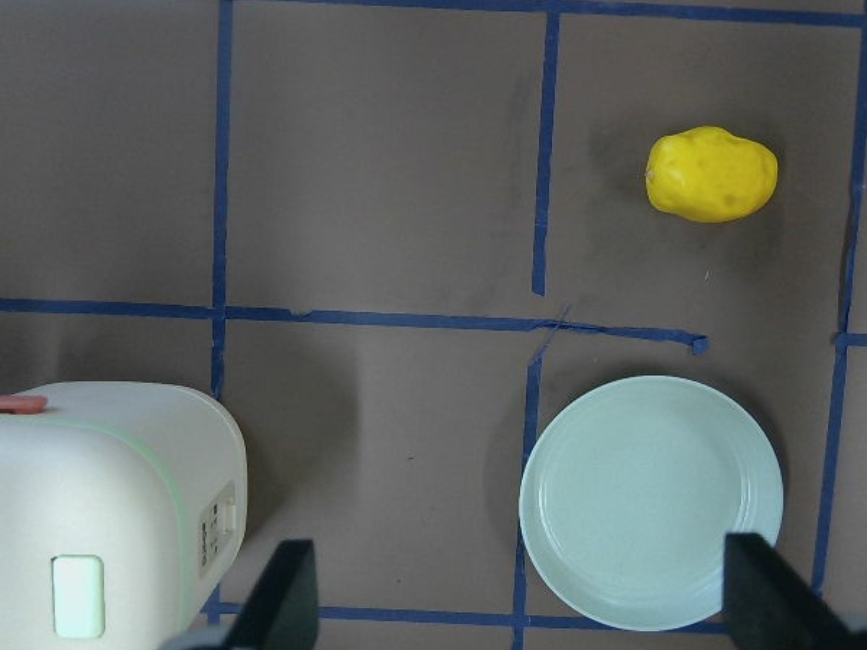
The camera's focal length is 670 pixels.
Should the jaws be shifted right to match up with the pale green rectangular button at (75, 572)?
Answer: no
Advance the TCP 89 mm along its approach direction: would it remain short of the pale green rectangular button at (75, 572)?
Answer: yes
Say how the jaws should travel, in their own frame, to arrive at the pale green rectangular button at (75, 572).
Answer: left: 212 mm / down: 93 mm / forward: 174 mm
